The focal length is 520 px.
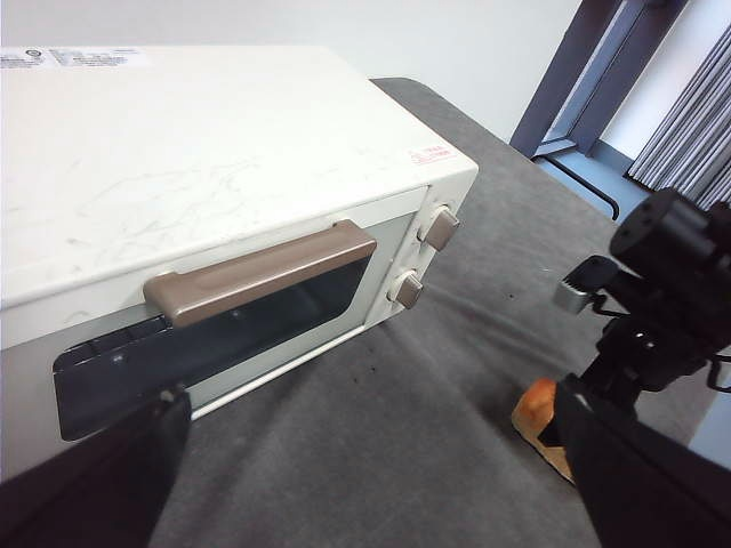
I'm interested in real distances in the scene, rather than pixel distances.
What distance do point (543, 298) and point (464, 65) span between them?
2.595ft

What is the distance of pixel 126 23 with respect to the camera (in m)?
0.660

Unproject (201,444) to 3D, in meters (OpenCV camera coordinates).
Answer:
(-0.131, 0.129, 0.396)

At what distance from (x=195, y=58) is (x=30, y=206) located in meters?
0.205

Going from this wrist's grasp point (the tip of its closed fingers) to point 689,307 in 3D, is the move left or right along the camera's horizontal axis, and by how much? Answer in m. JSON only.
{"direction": "right", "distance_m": 0.211}

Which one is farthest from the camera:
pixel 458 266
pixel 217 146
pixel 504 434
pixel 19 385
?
pixel 458 266

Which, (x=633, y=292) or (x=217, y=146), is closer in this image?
(x=217, y=146)

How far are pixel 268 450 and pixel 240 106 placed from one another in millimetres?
260

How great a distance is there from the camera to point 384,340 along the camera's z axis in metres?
0.536

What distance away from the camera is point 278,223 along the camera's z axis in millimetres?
286

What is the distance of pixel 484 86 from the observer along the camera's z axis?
1387 mm

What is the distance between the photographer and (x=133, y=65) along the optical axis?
35.4 centimetres

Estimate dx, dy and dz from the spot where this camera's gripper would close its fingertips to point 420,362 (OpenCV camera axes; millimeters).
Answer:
(47, 60, 407)

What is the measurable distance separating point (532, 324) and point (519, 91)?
1.118m

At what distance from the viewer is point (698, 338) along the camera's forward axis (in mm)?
360

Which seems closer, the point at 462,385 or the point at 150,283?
the point at 150,283

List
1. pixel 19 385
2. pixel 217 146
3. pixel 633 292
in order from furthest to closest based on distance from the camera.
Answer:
pixel 633 292 > pixel 217 146 > pixel 19 385

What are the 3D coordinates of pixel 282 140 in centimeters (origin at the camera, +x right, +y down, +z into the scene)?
(-6.1, -8.9, 34.7)

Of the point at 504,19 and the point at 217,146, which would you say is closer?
the point at 217,146

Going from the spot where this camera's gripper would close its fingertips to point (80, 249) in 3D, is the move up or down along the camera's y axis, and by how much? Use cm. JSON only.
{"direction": "up", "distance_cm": 4.1}

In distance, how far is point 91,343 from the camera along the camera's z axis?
252 millimetres

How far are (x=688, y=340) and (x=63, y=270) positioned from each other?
381mm

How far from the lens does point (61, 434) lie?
0.942ft

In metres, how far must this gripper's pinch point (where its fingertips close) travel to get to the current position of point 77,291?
0.162

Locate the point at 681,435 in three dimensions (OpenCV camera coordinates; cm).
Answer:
(33.9, 17.8, 57.5)

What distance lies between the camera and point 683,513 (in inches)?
3.05

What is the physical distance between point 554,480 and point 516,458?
0.125ft
